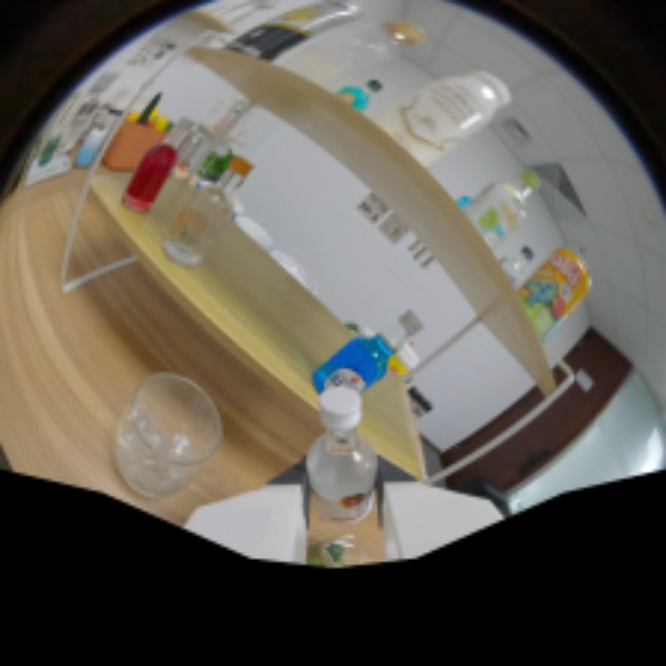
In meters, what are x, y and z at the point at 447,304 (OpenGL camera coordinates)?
(0.945, 0.249, -1.998)

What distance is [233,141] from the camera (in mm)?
1094

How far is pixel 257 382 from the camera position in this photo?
397 mm

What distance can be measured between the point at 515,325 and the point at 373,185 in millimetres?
202

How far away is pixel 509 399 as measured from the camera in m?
2.367

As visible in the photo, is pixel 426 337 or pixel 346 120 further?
pixel 426 337

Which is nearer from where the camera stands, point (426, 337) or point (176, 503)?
point (176, 503)

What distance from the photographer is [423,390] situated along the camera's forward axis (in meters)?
2.375

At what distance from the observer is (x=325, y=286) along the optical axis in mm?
2029

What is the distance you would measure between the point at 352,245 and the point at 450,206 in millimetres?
1848

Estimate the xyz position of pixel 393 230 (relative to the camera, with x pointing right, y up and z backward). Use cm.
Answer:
(45.2, 78.0, -179.3)

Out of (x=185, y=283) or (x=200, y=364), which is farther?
(x=200, y=364)

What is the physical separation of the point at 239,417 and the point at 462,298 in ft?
6.817

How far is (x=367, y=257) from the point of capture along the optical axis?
1902 mm

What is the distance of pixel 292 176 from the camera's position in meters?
1.679

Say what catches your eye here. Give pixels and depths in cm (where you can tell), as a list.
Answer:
- low wooden shelf (283, 319): 25.2 cm
- red bottle (150, 176): 14.8 cm
- blue packet (358, 361): 19.6 cm
- wooden table (90, 283)
- white jug (453, 108)
- empty clear glass (165, 432)

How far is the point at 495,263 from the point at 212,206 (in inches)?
7.71

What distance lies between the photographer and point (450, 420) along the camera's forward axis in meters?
2.525
